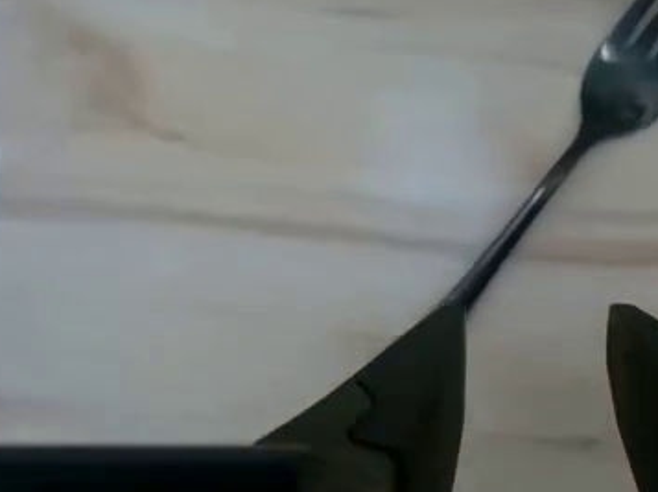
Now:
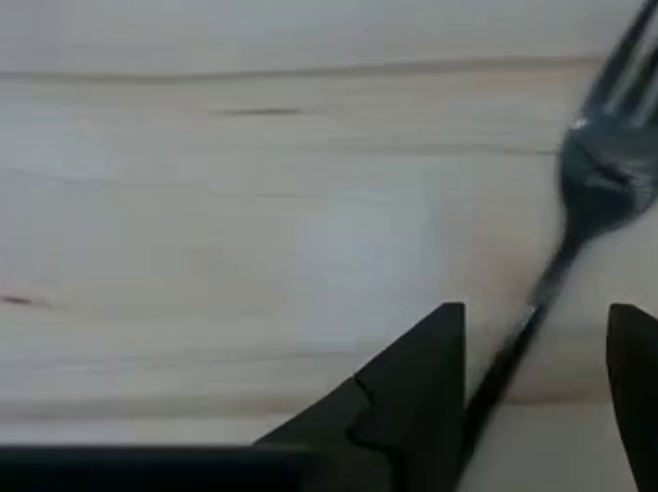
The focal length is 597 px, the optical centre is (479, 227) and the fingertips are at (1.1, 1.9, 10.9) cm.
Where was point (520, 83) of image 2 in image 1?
[560, 11]
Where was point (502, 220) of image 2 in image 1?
[530, 120]
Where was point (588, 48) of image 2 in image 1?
out of view
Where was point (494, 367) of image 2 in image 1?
[506, 233]
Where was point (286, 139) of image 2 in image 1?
[370, 36]
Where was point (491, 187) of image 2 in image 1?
[525, 92]
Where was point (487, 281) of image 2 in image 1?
[510, 167]
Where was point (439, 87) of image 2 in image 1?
[493, 7]
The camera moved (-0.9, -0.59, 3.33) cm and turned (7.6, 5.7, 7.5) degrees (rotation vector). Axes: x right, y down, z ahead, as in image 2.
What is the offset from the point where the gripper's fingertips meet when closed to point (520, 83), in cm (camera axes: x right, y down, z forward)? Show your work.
In image 1: (560, 11)
Lens distortion: small
Without the rotation = (560, 11) rotated by (-7.6, -5.7, -7.5) degrees = (476, 93)
Shift in x = 476 - 520 = -44 px
Pixels from centre = 476 - 479 = -3 px
Depth = (focal length * move right - pixels from centre * move ahead) / shift = (597 * (-0.9) - (-3) * 3.33) / (-44) = (-537.3 - (-9.99)) / (-44) = -527.31 / (-44) = 12.0 cm
Right of the camera = (x - centre x) * depth / focal length = (520 - 479) * 12.0 / 597 = 0.8 cm
Down from the camera = (y - centre y) * depth / focal length = (83 - 227) * 12.0 / 597 = -2.9 cm
From the fingertips = (right, down, depth) - fingertips = (0.8, -2.9, 12.0) - (1.1, 1.9, 10.9) = (-0.3, -4.8, 1.1) cm
Would closing now pinch that exact spot? no
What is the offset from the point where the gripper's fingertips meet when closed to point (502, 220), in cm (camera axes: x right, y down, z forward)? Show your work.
In image 1: (530, 120)
Lens distortion: small
Without the rotation = (530, 120) rotated by (-7.6, -5.7, -7.5) degrees = (461, 199)
Shift in x = 461 - 502 = -41 px
Pixels from centre = 461 - 479 = -18 px
Depth = (focal length * move right - pixels from centre * move ahead) / shift = (597 * (-0.9) - (-18) * 3.33) / (-41) = (-537.3 - (-59.94)) / (-41) = -477.36 / (-41) = 11.6 cm
Right of the camera = (x - centre x) * depth / focal length = (502 - 479) * 11.6 / 597 = 0.4 cm
Down from the camera = (y - centre y) * depth / focal length = (220 - 227) * 11.6 / 597 = -0.1 cm
From the fingertips = (right, down, depth) - fingertips = (0.4, -0.1, 11.6) - (1.1, 1.9, 10.9) = (-0.7, -2.0, 0.7) cm
Would closing now pinch that exact spot? maybe
